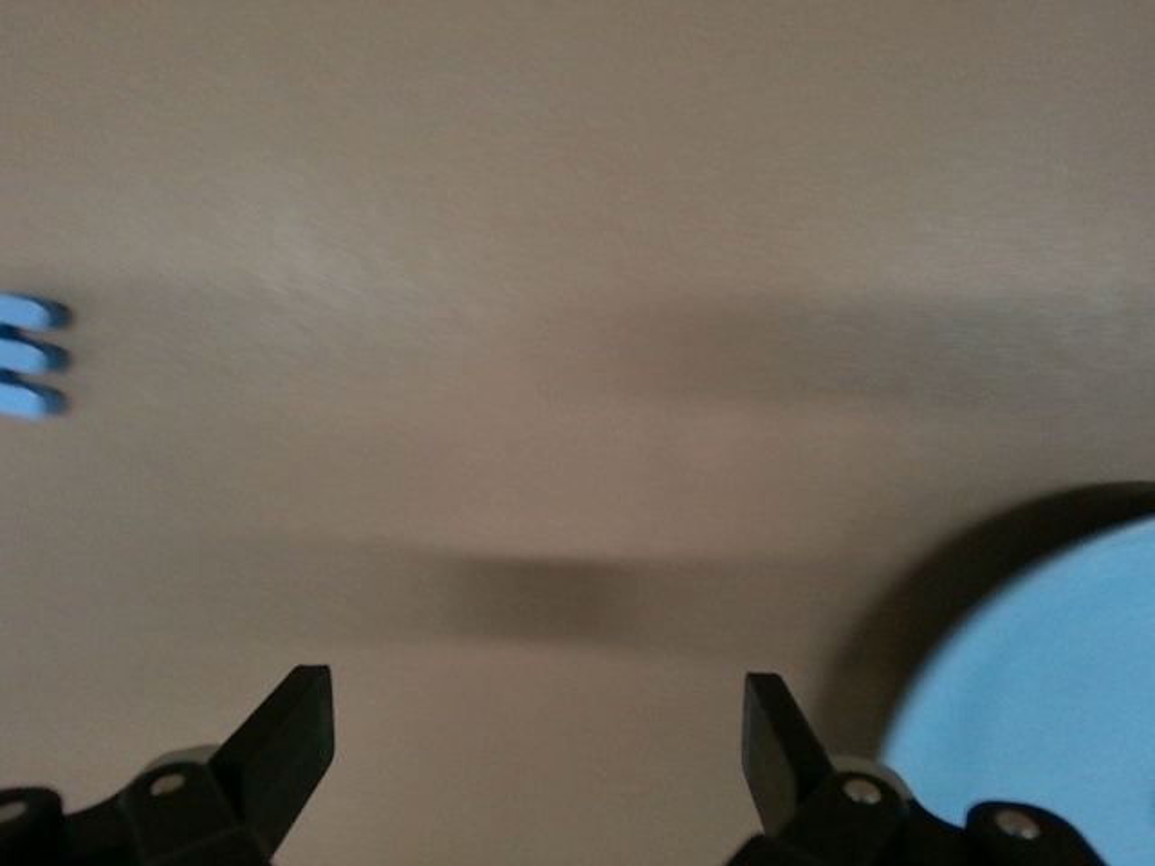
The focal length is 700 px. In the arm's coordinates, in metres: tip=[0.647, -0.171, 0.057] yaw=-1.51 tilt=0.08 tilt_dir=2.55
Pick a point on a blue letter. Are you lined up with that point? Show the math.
Blue letter: at (26, 356)
Spot straight below the gripper: (560, 604)
Offset right in the image: about -0.161 m
Offset up in the image: about 0.082 m
Image right, in the arm's axes = (cos(yaw), sin(yaw)) = (cos(-1.51), sin(-1.51)) = (0.061, -0.998)
Image up, in the arm's axes = (-sin(yaw), cos(yaw)) = (0.998, 0.061)
Move = offset right * image right + offset up * image up = -0.161 * (0.061, -0.998) + 0.082 * (0.998, 0.061) = (0.072, 0.166) m
Goal = tip + move = (0.647, -0.171) + (0.072, 0.166) = (0.719, -0.005) m
Distance to move = sqrt(0.072^2 + 0.166^2) = 0.181 m
Lined up (within 0.02 m)? 0.181 >= 0.02, so no
